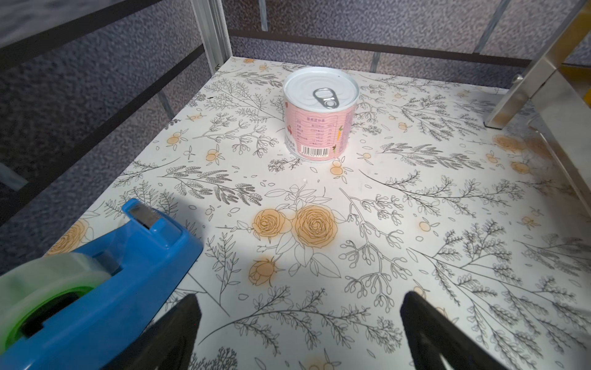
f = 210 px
Question: Tell me the end-effector-frame translation to the pink-and-white can.
Answer: I'd say 0.8 inches right, 2.3 inches up and 4.9 inches forward.

Question: gripper has to go left to reach the blue tape dispenser? Reply YES or NO.
Answer: YES.

Question: How far in front of the end effector tip, along its axis, is the blue tape dispenser?
Answer: About 0.9 inches.

